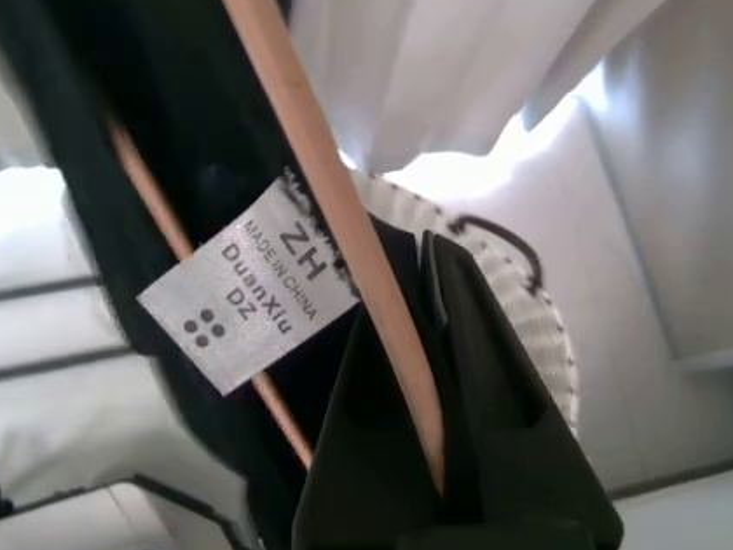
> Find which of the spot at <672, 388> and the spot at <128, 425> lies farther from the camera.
The spot at <672, 388>
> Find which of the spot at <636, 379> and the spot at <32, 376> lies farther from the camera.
The spot at <636, 379>
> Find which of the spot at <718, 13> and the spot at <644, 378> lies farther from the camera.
The spot at <644, 378>
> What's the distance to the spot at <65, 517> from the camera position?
79.4 cm
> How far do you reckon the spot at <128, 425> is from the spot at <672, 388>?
120.8 cm
